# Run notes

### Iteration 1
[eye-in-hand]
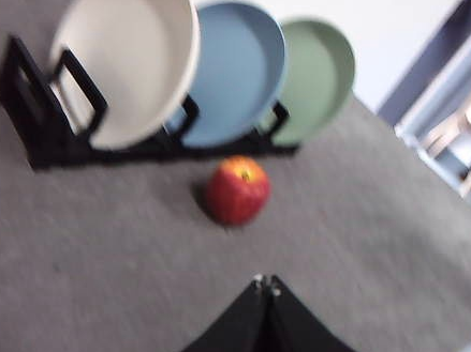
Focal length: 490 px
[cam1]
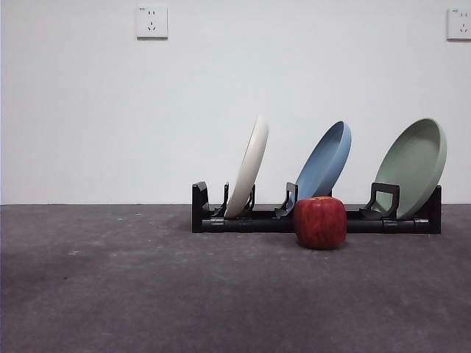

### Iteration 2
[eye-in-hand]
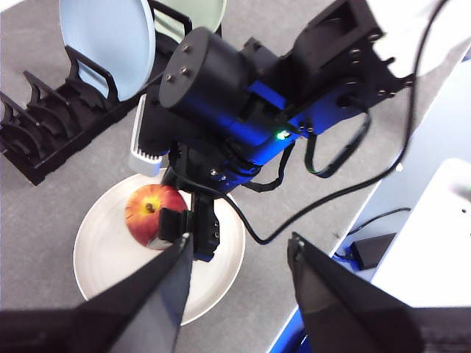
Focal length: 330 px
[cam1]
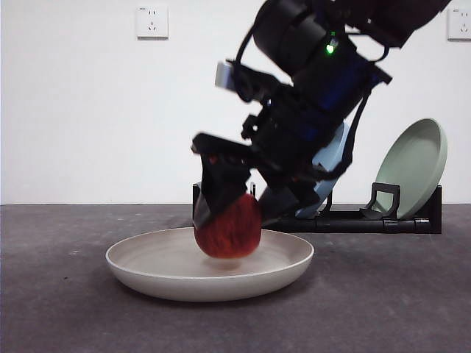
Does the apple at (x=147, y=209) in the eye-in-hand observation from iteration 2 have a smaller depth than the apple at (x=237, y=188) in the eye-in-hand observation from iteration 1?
Yes

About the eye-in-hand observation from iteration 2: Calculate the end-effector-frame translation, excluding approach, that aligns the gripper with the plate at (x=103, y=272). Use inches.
Left by 6.3in, down by 6.7in

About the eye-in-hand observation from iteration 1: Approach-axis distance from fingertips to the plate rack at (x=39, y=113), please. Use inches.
Approx. 14.5in

